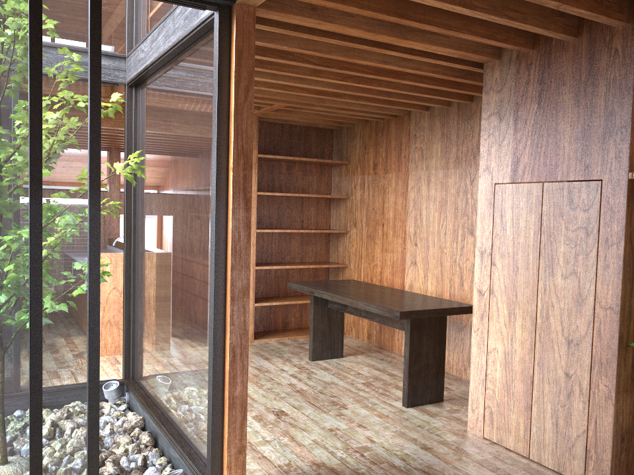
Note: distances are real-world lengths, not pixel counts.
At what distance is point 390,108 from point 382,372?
7.88ft

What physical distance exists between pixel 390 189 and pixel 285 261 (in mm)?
1505

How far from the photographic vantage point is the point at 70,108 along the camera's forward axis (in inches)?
96.1

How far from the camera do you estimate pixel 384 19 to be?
9.29 ft

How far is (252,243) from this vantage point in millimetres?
5929

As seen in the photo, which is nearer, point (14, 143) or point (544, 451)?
point (14, 143)

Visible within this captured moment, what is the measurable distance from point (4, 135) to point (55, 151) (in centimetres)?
20

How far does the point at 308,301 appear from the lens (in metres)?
6.29

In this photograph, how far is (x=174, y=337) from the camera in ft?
11.8

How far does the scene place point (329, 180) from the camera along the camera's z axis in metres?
6.79

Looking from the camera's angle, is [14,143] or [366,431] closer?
[14,143]

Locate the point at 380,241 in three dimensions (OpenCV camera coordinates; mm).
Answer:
(644, 37, 5965)

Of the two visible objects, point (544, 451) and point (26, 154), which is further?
point (544, 451)

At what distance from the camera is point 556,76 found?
3.14 m

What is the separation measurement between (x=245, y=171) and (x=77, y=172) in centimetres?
72

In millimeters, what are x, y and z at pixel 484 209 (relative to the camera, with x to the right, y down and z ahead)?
(1027, -172, 3582)

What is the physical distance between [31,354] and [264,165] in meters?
4.25

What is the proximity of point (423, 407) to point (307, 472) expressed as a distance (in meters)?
1.35

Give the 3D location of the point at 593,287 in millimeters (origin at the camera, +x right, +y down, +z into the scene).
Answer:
(1391, 252, 2931)

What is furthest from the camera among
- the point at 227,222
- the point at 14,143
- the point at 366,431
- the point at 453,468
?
the point at 366,431

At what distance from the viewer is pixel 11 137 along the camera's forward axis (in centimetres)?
230

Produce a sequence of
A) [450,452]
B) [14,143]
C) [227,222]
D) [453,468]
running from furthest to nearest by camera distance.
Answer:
[450,452] → [453,468] → [227,222] → [14,143]

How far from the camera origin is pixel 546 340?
10.4ft
